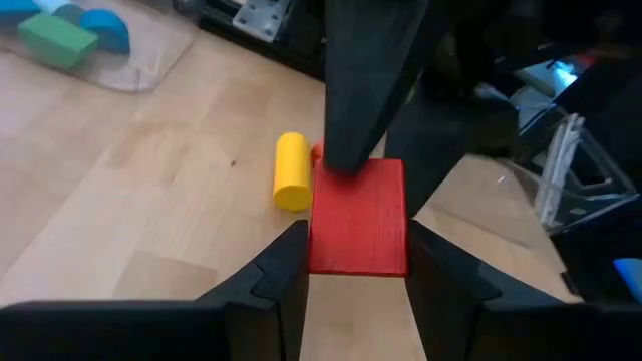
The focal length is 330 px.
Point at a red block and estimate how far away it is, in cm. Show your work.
Position in the image: (359, 221)
Endpoints: (358, 175), (358, 274)
Span in pixels = 274 − 175 = 99 px
True span ≈ 3.0 cm
Depth = focal length × true span ÷ span in pixels = 330 × 3.0 ÷ 99 = 10.0 cm
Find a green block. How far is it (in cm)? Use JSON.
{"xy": [58, 41], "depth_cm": 23.6}
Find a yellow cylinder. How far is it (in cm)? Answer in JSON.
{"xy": [293, 192], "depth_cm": 23.8}
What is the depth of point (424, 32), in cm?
9.5
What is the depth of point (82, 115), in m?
0.228
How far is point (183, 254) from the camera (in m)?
0.195
